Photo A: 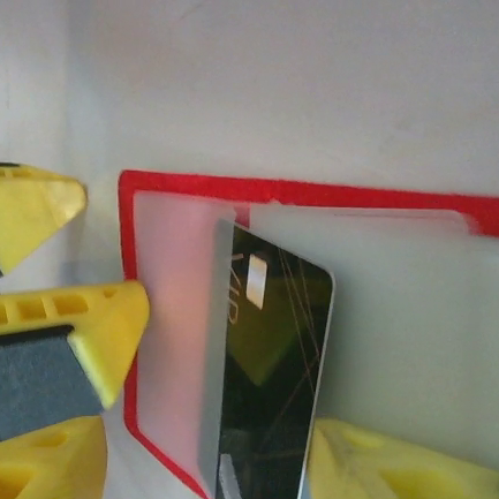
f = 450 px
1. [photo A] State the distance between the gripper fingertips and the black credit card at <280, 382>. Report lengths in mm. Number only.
29
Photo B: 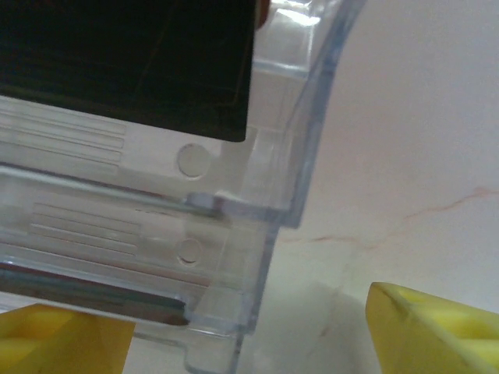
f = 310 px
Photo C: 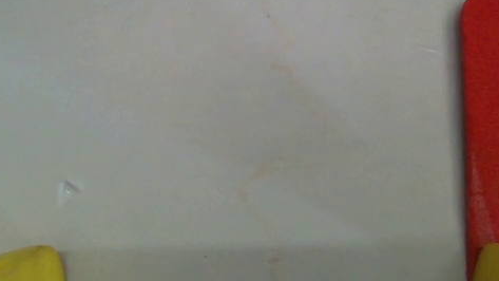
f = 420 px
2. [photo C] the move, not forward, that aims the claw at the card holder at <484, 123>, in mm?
right: 46 / up: 31
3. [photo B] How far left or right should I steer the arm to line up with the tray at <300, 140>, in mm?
right: 17
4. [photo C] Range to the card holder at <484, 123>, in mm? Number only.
89
